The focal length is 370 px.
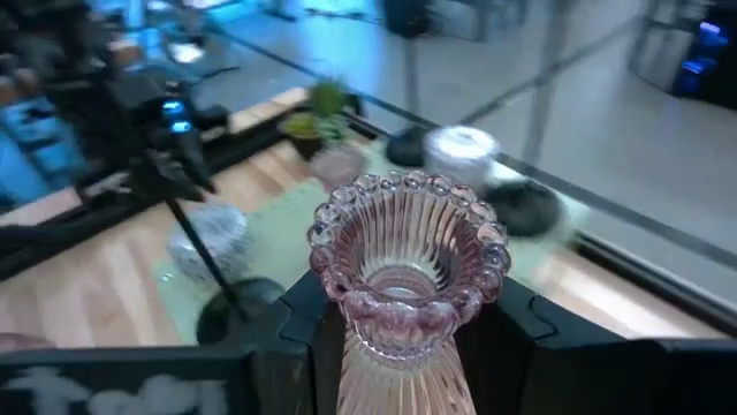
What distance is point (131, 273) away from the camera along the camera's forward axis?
0.51 metres

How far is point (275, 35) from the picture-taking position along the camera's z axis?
3.81 meters

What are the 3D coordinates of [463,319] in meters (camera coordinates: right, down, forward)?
(0.018, 0.021, 0.068)

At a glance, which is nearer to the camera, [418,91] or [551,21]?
[418,91]

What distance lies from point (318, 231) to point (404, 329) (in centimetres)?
2.6

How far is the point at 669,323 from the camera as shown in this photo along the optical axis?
0.37 meters

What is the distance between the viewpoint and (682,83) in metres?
2.24

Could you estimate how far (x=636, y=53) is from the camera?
2561mm

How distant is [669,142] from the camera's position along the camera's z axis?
190.2cm

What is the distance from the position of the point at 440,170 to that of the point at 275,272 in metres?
0.17

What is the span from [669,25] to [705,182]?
135.5 centimetres

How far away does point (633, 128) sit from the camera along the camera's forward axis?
6.661ft

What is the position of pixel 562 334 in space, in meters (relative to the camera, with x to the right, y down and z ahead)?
(0.032, 0.021, 0.061)

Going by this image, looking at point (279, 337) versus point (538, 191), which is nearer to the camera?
point (279, 337)

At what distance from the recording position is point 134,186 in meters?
0.40

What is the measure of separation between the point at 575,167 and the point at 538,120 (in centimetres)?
45.5

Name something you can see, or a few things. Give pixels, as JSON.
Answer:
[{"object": "pink ribbed glass holder", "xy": [402, 259]}]

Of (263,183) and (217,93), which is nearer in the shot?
(263,183)
